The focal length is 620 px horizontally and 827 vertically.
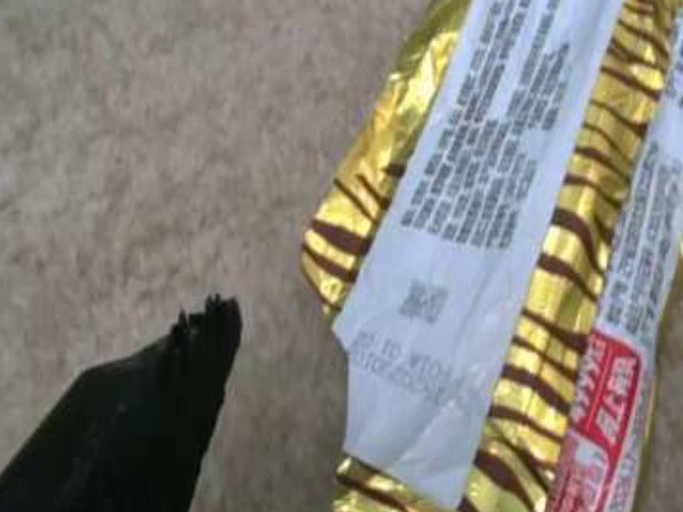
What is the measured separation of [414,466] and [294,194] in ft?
0.204

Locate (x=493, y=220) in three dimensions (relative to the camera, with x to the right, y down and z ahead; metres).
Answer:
(0.031, -0.006, 0.126)

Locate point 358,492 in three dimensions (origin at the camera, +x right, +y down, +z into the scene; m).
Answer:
(0.003, 0.032, 0.110)

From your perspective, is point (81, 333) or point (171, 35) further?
point (171, 35)

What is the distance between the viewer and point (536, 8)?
0.148 metres

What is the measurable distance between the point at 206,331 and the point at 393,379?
0.114 ft

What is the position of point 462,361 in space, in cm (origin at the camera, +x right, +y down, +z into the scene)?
(2.3, 1.5, 11.4)

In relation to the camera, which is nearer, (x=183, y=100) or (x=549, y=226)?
(x=549, y=226)

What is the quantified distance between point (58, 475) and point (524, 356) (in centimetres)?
7.4

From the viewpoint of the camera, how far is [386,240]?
0.444ft

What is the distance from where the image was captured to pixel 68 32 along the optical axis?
19.9 cm

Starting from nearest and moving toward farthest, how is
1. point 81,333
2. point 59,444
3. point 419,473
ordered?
1. point 59,444
2. point 419,473
3. point 81,333

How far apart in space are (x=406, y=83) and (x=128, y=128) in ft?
0.241

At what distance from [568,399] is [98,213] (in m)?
0.115

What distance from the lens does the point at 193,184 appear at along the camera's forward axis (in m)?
0.159

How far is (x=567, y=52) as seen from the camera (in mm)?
137

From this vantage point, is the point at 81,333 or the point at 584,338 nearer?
the point at 584,338

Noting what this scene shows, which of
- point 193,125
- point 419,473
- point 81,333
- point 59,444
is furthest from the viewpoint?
point 193,125

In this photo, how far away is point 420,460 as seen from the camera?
109 mm

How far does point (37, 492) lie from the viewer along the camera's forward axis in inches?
3.13

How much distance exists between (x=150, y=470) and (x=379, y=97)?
0.094 metres

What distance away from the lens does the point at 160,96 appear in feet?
0.584

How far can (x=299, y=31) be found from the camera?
0.181 m
